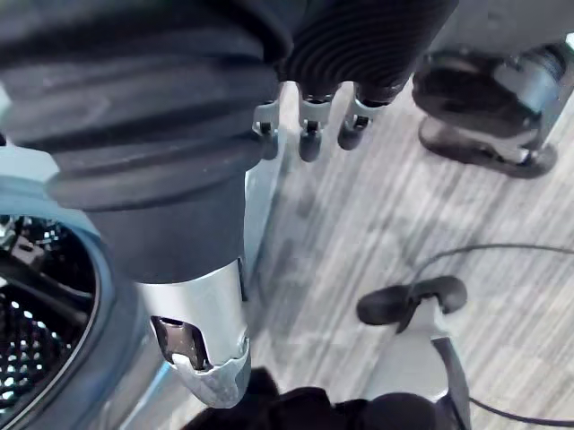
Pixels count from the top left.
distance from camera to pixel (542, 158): 39.8 cm.
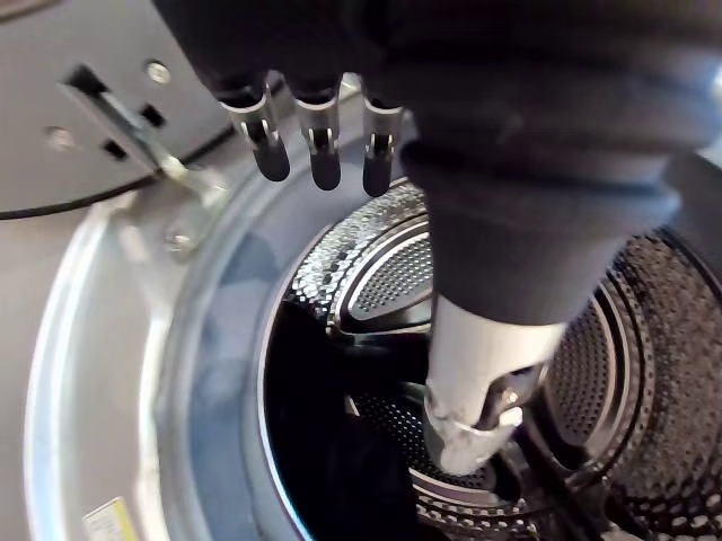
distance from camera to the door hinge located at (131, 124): 13.4 cm.
